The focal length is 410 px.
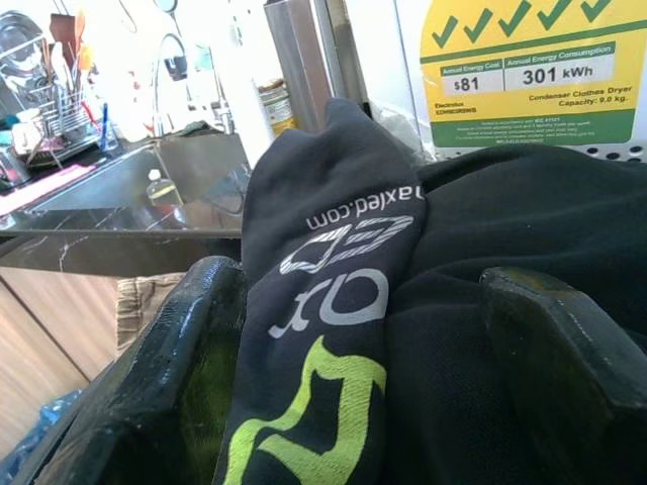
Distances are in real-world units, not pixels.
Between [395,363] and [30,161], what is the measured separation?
1160 millimetres

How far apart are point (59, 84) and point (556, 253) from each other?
47.23 inches

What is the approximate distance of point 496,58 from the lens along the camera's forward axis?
0.160 meters

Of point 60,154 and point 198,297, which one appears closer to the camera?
point 198,297

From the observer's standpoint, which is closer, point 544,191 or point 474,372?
point 474,372

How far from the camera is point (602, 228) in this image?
0.121m

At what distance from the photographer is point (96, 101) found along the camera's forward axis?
1036mm

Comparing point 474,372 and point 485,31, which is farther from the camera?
point 485,31

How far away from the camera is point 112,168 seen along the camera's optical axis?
0.932m

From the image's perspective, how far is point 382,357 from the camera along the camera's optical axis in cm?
10.6

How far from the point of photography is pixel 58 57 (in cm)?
99.0

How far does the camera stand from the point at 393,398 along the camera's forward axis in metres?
0.100

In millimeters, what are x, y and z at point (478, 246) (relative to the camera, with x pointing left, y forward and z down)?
(-51, 136, 1)

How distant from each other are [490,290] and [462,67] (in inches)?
4.53

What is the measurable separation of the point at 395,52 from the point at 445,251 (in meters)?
0.097

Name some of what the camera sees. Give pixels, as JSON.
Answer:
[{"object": "kitchen counter", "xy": [110, 213]}]

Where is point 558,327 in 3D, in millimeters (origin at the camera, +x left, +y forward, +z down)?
(-40, 69, 14)

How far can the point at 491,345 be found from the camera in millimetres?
97
